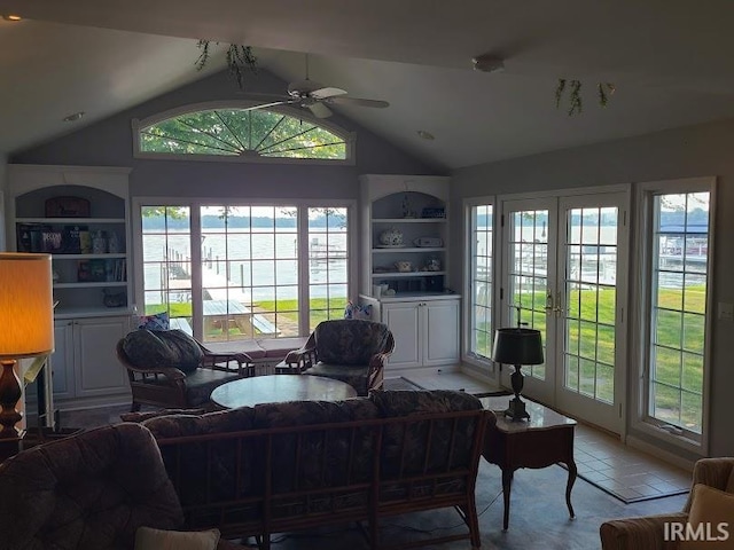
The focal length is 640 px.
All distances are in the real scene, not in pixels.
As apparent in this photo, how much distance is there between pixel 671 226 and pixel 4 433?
444cm

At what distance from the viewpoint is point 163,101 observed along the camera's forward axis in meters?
6.67

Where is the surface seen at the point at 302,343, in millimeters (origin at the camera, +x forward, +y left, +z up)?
(7027, 714, -752)

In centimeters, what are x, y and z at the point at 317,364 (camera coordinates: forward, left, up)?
(596, 47, -84)

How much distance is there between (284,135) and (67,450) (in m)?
5.39

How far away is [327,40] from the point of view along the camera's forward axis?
2.71 metres

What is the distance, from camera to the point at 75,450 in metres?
2.29

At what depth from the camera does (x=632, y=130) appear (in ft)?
16.1

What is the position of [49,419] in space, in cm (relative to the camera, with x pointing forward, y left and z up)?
(512, 255, -116)

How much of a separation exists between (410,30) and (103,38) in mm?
2195

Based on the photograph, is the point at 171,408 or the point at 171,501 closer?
the point at 171,501

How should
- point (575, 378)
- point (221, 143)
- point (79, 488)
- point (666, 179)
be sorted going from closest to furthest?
point (79, 488), point (666, 179), point (575, 378), point (221, 143)

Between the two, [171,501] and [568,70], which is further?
[568,70]

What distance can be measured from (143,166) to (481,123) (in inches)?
136

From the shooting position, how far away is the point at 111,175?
621 centimetres

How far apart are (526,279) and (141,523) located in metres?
4.78

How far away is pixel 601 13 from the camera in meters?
2.35

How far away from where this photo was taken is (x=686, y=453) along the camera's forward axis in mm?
4598

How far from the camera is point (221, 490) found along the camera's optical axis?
9.82 ft

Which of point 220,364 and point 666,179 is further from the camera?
point 220,364

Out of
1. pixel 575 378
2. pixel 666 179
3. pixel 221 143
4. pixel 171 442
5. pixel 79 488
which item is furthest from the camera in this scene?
pixel 221 143

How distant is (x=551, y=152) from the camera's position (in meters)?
5.95

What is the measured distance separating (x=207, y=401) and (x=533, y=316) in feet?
10.6
